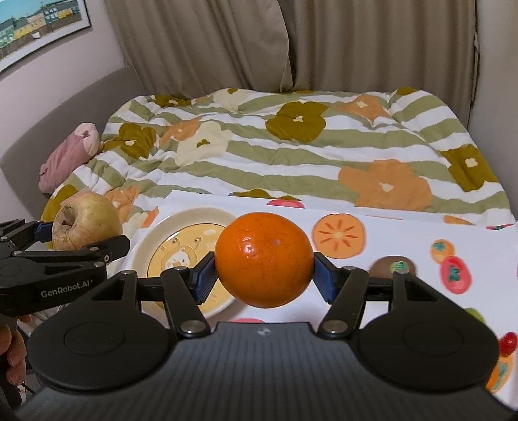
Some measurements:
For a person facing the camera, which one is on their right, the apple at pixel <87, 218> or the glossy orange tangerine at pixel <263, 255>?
the apple

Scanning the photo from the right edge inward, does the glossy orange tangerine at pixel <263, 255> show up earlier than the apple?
yes

